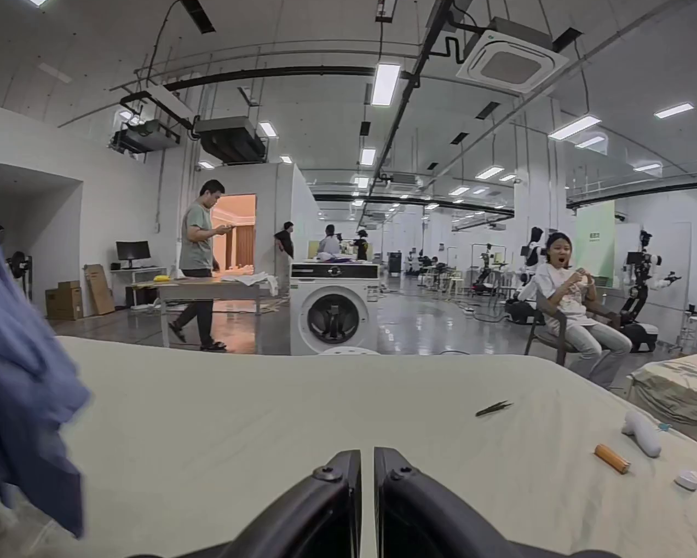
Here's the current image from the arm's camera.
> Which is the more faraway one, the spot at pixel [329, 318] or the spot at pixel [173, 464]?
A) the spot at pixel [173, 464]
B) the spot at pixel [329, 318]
B
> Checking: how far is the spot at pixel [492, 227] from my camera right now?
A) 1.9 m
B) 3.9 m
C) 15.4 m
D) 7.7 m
D
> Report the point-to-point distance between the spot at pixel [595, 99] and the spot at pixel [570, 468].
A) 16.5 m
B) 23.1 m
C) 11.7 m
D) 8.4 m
D
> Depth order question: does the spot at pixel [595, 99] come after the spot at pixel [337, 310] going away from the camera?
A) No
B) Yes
B
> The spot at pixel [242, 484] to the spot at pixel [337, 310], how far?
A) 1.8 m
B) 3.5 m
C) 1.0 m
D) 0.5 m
A
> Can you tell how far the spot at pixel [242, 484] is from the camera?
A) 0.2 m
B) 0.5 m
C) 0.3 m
C
